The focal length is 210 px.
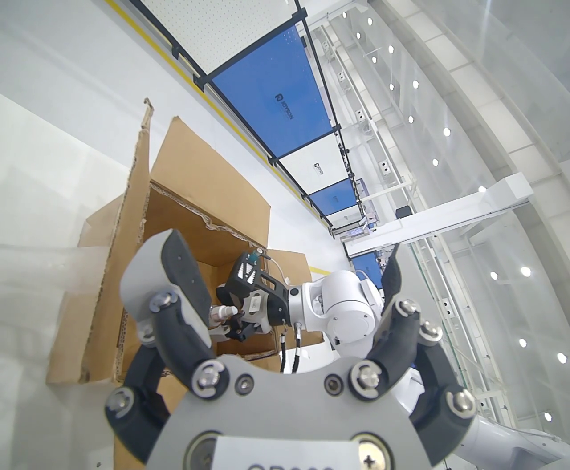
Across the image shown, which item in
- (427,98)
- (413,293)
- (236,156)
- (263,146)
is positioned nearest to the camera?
(413,293)

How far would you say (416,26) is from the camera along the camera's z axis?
415.6 cm

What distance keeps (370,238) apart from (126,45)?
18.021 ft

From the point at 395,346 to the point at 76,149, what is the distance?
0.522m

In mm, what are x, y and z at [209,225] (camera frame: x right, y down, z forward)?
(-144, -18, 382)

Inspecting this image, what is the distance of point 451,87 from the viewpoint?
13.515ft

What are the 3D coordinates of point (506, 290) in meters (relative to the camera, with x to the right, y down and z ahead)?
(5.080, 1.297, 4.603)

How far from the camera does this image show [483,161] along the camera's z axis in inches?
168.61

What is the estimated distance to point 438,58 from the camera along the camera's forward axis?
402.5cm

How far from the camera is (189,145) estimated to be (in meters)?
0.346

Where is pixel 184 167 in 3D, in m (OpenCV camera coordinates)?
(-0.166, -0.108, 0.332)

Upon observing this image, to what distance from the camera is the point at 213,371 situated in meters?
0.060

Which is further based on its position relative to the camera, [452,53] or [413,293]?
[452,53]

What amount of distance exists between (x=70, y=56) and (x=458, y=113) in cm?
605.7

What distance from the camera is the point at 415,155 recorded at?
569.9cm

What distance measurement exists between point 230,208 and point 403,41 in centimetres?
676.1

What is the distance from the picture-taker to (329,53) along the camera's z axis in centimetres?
534.8

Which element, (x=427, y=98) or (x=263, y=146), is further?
(x=427, y=98)

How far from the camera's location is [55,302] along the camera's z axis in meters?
0.268

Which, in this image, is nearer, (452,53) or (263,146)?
(263,146)

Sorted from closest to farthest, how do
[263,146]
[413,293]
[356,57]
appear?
[413,293] → [263,146] → [356,57]

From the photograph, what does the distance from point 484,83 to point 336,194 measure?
372.7 centimetres

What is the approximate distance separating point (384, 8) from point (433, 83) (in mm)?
2253
